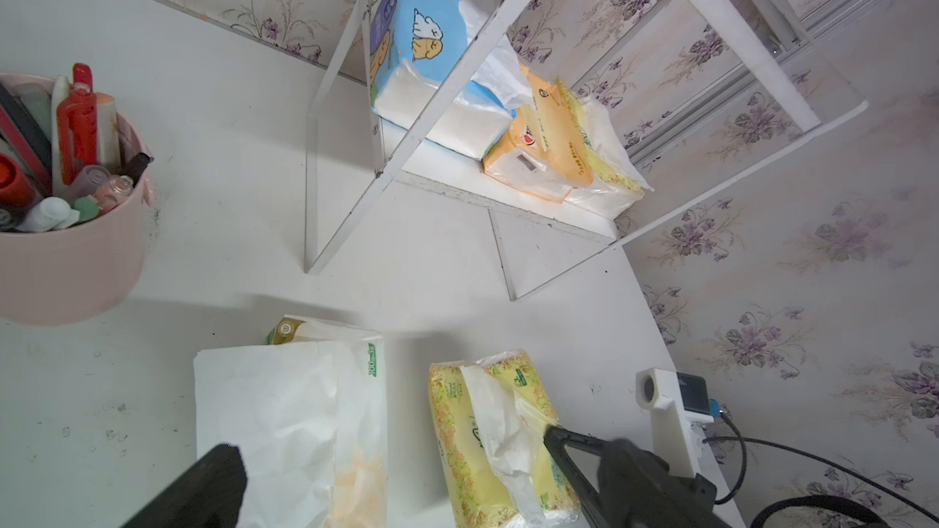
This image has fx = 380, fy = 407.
How much does the wrist need to advance for the fingertips to be even with the pink pen cup at x=41, y=263? Answer in m. Roughly is fine. Answer: 0.10
How far do I need to slide sideways to line up with the pink pen cup at x=41, y=263? Answer in m. Roughly is fine. Use signs: + is left. Answer: +0.19
